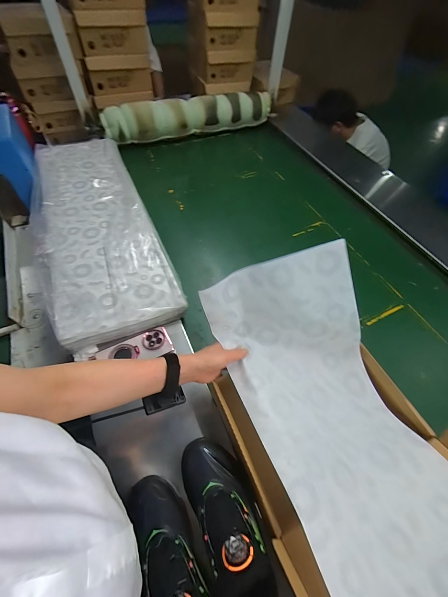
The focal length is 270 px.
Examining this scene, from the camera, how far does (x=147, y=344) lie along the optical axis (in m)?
0.604

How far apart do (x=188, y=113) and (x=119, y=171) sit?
1.604ft

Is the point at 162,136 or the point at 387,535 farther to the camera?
the point at 162,136

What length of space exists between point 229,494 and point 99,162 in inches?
43.62

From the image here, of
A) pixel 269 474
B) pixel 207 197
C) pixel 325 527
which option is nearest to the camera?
pixel 325 527

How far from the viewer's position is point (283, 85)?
1.452 meters

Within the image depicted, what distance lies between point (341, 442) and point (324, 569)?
0.171 m

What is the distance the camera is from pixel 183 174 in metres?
1.077

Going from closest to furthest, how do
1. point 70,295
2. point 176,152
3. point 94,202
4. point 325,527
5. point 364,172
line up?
point 325,527 → point 70,295 → point 94,202 → point 176,152 → point 364,172

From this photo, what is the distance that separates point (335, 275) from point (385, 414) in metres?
0.272

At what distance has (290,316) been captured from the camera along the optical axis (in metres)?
0.497

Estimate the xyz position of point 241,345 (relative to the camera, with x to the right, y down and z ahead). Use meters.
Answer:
(0.035, 0.091, 0.510)

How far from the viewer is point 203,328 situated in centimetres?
67.6

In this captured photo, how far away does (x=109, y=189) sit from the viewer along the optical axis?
913mm

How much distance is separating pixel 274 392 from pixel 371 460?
0.184 metres

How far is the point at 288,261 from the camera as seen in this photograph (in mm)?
453

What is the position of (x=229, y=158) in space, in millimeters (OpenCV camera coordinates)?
(26, -589, 1141)

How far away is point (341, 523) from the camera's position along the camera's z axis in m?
0.347

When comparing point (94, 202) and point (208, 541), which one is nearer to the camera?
point (208, 541)

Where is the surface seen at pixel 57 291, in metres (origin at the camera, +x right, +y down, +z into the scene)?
(-0.407, -0.017, 0.654)

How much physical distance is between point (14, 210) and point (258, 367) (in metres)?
1.114

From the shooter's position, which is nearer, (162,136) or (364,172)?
(162,136)

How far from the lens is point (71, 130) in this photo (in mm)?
1177
